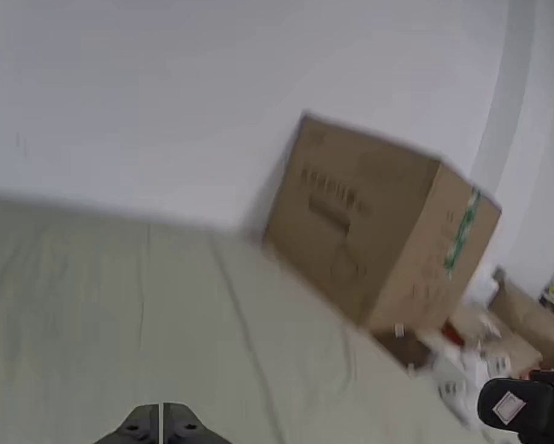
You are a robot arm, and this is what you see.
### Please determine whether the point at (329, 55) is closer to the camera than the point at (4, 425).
Nope.

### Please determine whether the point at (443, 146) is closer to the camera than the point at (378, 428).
Nope.

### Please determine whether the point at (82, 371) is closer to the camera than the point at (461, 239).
Yep.

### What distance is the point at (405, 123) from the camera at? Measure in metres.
Roughly 1.540 m.

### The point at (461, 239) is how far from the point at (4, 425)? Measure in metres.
Roughly 1.164 m.

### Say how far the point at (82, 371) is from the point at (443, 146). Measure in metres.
Roughly 1.849 m.

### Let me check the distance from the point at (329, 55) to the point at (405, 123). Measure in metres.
Roughly 0.509 m.

